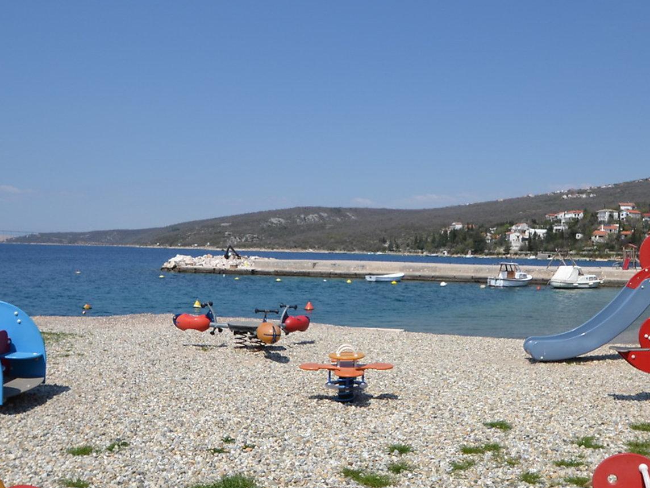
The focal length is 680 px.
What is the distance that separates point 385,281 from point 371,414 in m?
58.9

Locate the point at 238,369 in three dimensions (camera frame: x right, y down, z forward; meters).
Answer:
(-1.89, 2.84, 15.64)

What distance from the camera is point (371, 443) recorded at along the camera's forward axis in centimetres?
937

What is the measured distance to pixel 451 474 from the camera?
7.89m

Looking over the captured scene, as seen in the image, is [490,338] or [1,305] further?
[490,338]

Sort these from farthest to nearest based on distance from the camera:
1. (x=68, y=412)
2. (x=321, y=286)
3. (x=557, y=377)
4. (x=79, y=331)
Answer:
(x=321, y=286) → (x=79, y=331) → (x=557, y=377) → (x=68, y=412)

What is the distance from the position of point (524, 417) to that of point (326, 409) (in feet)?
10.9

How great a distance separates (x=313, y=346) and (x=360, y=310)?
17.6 meters

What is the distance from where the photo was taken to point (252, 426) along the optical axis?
34.2 feet

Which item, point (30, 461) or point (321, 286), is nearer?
point (30, 461)

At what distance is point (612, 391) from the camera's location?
1260cm

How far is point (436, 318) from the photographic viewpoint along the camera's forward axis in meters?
33.4

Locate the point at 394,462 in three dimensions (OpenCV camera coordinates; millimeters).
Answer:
(887, 2727, 8446)

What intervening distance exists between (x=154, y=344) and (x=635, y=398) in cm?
1266

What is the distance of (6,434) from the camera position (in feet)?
33.2

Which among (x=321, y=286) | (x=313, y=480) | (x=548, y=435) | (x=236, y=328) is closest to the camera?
(x=313, y=480)

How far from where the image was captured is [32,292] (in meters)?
48.3

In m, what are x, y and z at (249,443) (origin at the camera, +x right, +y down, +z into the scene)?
(-1.01, 2.74, 9.46)

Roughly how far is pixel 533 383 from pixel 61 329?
16234mm

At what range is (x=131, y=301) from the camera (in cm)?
4230

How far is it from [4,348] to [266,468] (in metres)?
6.38

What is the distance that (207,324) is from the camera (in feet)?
60.7

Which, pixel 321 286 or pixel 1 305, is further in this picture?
pixel 321 286
